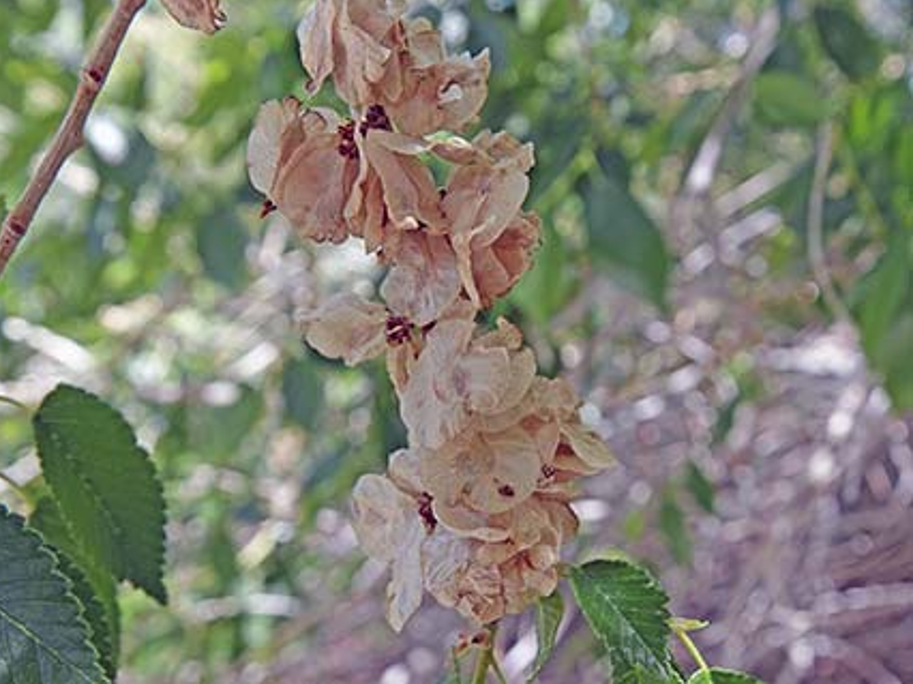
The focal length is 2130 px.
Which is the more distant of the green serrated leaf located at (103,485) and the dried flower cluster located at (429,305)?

green serrated leaf

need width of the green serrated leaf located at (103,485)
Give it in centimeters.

1.4

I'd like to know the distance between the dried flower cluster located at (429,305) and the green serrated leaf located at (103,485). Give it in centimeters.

7.1

